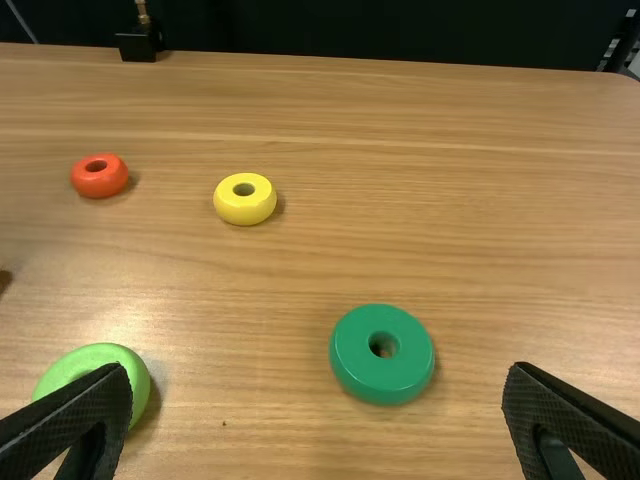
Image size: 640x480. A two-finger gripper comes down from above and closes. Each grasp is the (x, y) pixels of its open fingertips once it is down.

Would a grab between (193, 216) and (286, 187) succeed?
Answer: Yes

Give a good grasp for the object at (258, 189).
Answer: [[202, 209], [289, 201]]

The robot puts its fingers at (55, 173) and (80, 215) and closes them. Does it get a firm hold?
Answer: No

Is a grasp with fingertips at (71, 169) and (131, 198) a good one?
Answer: Yes

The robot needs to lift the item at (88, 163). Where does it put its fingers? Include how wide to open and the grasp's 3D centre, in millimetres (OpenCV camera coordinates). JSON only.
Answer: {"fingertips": [[60, 194], [141, 170]], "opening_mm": 65, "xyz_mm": [-177, -50, 325]}

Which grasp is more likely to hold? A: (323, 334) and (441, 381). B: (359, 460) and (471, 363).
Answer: A

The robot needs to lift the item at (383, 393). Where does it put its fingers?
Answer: [[314, 336], [448, 386]]

